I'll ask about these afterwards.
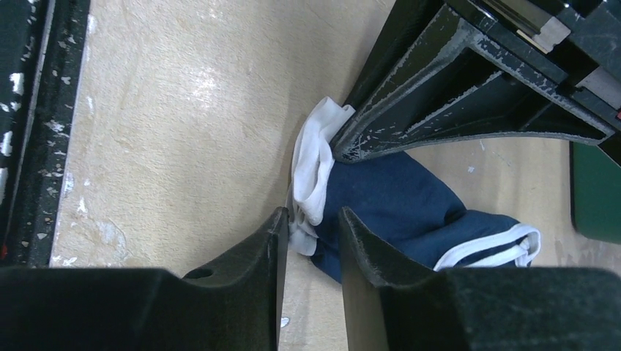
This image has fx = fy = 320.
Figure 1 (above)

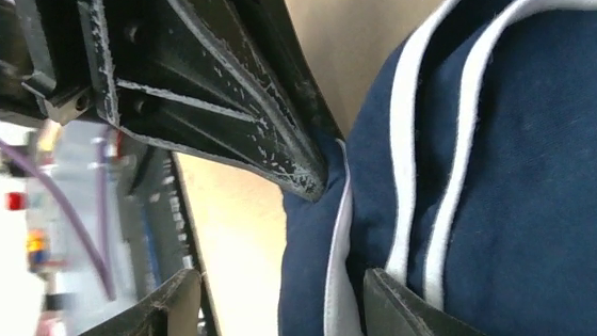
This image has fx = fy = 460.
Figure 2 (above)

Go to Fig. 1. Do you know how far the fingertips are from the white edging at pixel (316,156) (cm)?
3 cm
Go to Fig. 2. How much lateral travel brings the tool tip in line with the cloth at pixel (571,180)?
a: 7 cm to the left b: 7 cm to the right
b: 7 cm to the right
